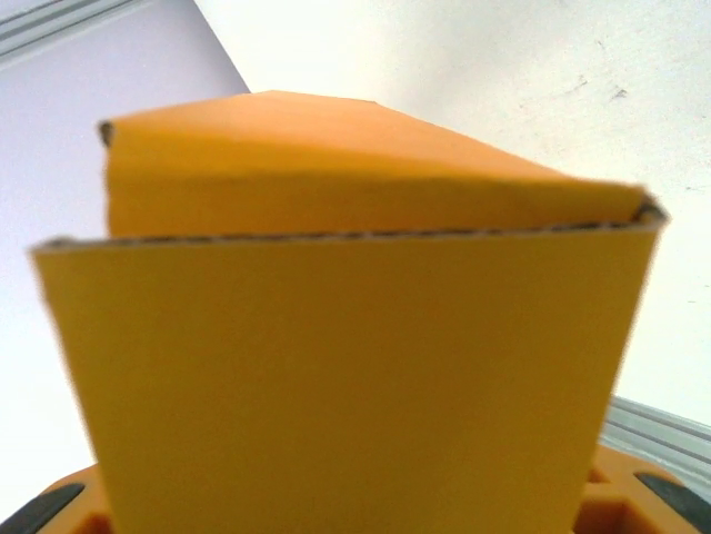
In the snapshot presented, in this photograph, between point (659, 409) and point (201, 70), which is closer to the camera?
point (659, 409)

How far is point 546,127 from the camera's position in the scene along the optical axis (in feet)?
0.925

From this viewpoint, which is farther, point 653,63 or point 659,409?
point 659,409

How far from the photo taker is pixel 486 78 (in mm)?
301

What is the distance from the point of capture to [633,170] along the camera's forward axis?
0.815ft

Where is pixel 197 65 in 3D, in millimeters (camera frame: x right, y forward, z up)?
(-254, 680, 317)

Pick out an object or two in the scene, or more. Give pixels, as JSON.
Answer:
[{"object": "box", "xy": [356, 389]}]

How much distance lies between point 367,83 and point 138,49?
0.420 m

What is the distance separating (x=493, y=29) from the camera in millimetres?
273

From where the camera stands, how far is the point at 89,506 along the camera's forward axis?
2.26 inches

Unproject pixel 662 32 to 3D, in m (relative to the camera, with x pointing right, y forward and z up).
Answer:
(0.141, 0.199, 0.108)

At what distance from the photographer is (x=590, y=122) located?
254 millimetres

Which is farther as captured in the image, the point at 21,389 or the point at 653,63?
the point at 21,389

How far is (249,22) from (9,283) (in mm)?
475

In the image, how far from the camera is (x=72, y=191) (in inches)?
23.87

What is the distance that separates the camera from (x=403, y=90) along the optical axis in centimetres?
38.7

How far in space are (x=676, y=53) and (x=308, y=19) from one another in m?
0.362

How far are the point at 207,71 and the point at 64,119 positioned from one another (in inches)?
8.56
